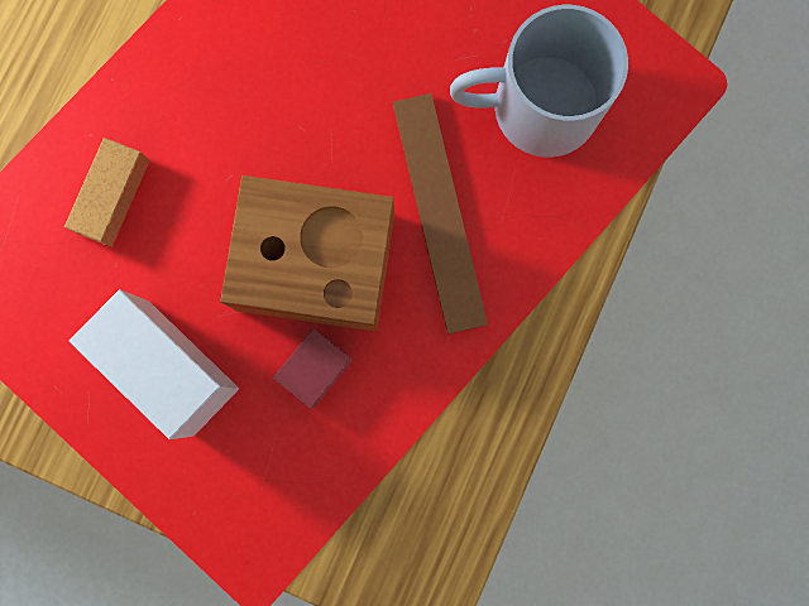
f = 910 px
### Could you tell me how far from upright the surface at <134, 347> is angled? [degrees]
Roughly 90 degrees

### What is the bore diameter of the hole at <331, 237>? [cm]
Roughly 4.3 cm

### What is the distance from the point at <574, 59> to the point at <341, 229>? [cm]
Roughly 22.3 cm

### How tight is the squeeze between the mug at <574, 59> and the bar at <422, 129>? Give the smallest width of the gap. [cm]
Roughly 2.4 cm

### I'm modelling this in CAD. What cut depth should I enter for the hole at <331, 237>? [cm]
Roughly 0.7 cm

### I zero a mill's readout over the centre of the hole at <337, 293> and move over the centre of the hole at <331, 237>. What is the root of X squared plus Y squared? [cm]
Roughly 3.9 cm

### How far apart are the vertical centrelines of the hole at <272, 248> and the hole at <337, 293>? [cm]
Roughly 5.4 cm

